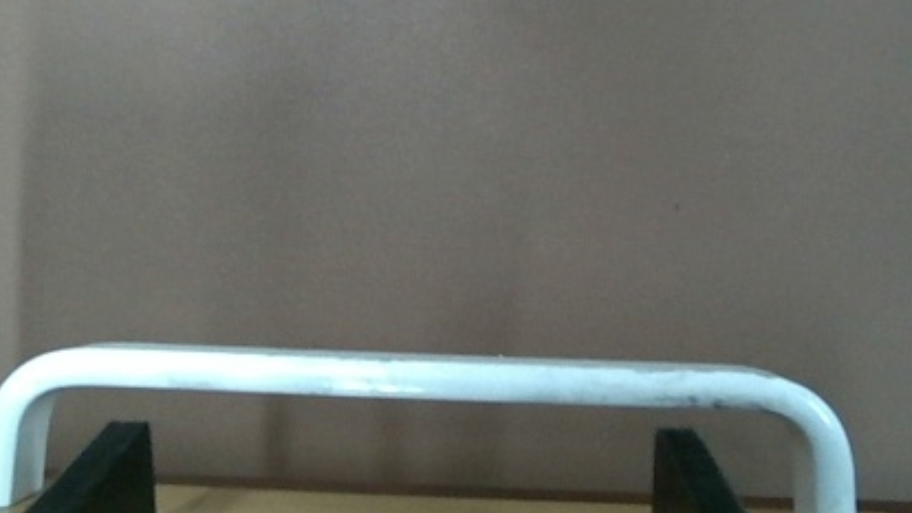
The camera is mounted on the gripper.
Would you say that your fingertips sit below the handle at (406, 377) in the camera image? yes
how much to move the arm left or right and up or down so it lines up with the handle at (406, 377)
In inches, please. 0.0 in right and 0.7 in up
